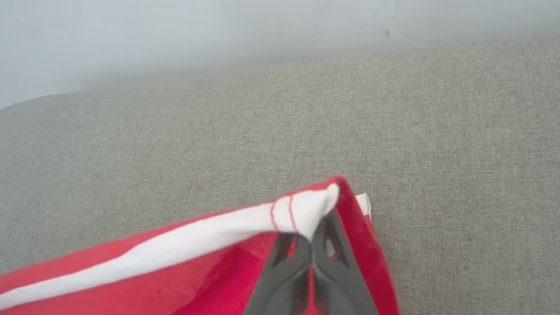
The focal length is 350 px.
In terms of depth, which comes first from the camera: pixel (470, 261) or pixel (385, 8)?
Answer:
pixel (470, 261)
Which one's further back, pixel (437, 9) or pixel (116, 195)?
Answer:
pixel (437, 9)
Distance of pixel (444, 309) from the lens? (in centimetres) Leave out the unit.
Answer:
15.9
